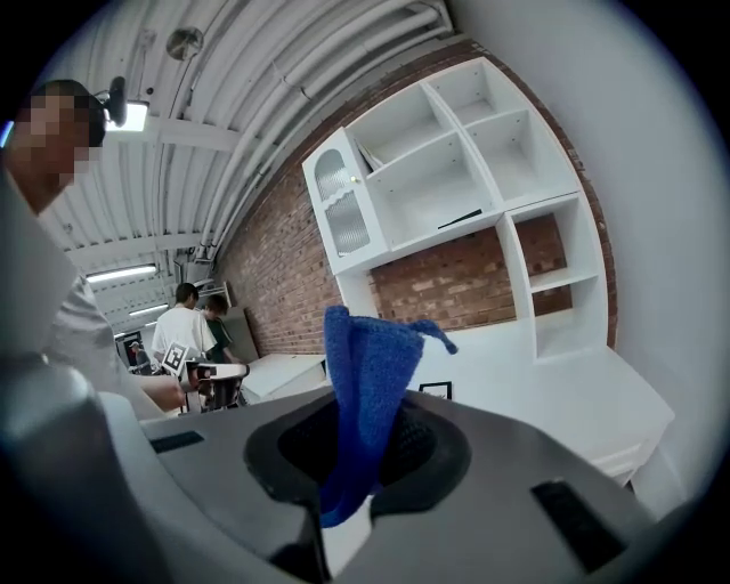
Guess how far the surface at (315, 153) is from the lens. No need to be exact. roughly 70 centimeters
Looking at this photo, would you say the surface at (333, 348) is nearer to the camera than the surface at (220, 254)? yes
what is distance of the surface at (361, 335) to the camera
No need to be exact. roughly 9 centimeters
